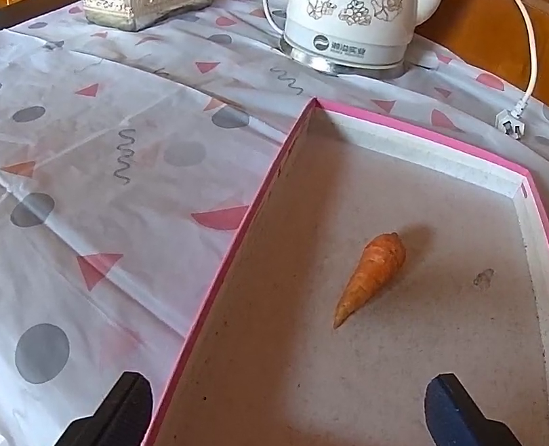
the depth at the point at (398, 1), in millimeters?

381 millimeters

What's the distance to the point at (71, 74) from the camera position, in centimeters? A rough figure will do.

38 centimeters

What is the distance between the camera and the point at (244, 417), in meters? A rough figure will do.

0.16 meters

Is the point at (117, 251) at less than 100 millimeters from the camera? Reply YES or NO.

NO

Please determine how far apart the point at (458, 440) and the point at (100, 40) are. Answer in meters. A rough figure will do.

0.54 meters

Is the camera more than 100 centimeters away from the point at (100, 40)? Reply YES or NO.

NO

